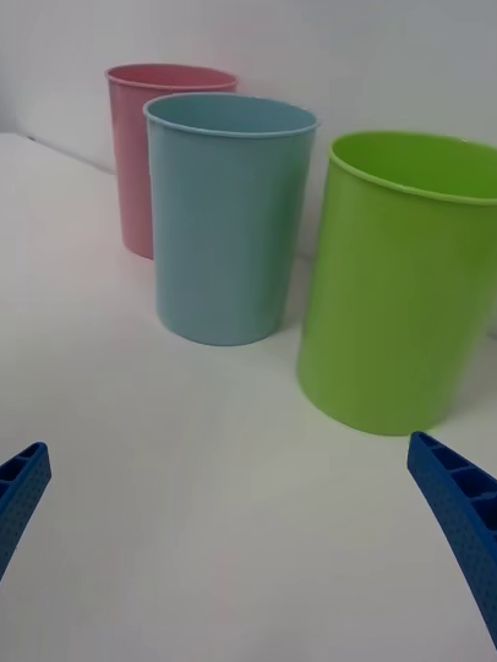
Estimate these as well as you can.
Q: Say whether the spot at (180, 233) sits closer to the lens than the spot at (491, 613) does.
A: No.
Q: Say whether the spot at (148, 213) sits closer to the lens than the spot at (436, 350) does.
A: No.
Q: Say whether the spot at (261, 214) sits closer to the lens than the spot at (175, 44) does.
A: Yes.
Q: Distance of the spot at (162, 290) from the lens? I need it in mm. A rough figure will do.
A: 510
